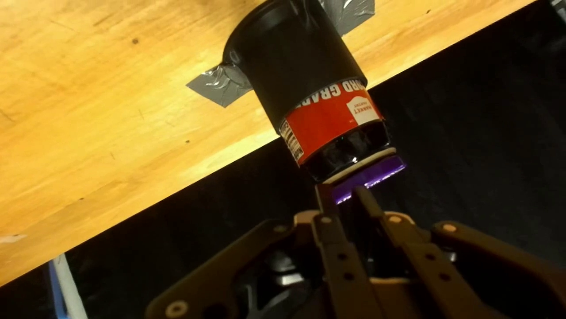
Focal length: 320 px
Operator: Distance from the point at (187,175) to the black holder at pixel (293,57)?
A) 11.8 inches B) 17.1 inches
Robot: A
Operator: Please report the distance between the lens and the point at (187,175).
A) 18.5 inches B) 8.5 inches
Robot: A
Operator: Camera-to-black holder at pixel (293,57) range?
A) 5.2 inches B) 14.8 inches C) 3.1 inches D) 8.8 inches
Robot: D
Operator: Can you tell me whether the point at (145,258) or the point at (312,119) is closer to the camera?
A) the point at (145,258) B) the point at (312,119)
Robot: B
